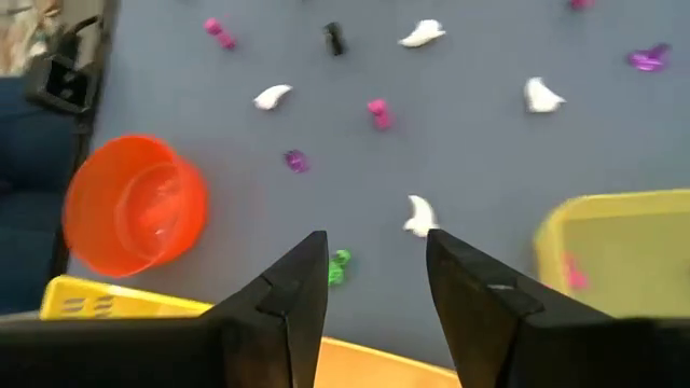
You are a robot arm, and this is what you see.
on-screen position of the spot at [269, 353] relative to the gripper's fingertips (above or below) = below
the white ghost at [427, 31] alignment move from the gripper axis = 6 cm right; 8 cm up
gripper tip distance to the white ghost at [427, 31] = 25 cm
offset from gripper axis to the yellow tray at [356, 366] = 0 cm left; 16 cm down
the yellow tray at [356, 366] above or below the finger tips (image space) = below
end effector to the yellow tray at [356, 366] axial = 10 cm
